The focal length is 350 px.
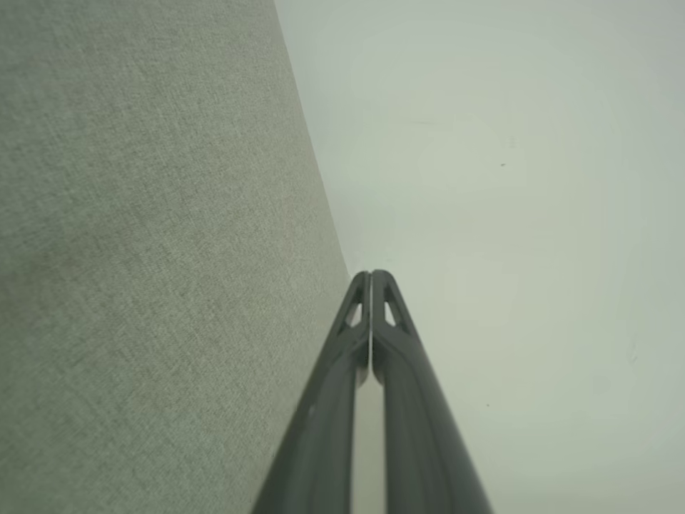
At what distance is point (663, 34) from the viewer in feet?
1.382

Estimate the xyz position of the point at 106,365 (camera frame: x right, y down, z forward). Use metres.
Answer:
(-0.096, 0.045, 0.144)

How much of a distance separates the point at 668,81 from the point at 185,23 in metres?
0.603

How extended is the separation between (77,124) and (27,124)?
0.064 feet

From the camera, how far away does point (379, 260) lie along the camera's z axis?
635mm

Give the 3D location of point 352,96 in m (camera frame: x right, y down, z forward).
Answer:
(0.017, -0.240, 0.526)

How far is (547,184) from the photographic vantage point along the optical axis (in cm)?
53.2

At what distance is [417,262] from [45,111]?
1.827 feet

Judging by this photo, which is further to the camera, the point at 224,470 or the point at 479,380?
the point at 479,380

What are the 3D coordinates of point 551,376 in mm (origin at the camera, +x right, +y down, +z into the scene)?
(428, 244, 662)

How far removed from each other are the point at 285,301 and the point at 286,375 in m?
0.061

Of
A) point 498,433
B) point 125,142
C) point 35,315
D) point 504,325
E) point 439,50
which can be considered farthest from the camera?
point 498,433

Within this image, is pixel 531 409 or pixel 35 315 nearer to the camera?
pixel 35 315

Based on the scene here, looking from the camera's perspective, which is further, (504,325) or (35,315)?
(504,325)

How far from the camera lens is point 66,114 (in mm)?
142

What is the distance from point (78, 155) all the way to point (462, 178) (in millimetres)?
515

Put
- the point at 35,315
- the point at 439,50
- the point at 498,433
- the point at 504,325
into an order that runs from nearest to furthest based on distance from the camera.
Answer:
1. the point at 35,315
2. the point at 439,50
3. the point at 504,325
4. the point at 498,433

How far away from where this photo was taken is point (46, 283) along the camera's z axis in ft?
0.419

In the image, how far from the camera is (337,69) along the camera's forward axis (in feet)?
1.680

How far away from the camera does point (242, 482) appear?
207 mm

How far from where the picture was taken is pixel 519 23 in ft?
1.482

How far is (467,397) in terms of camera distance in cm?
74.4

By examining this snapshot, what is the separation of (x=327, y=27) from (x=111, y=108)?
423 mm
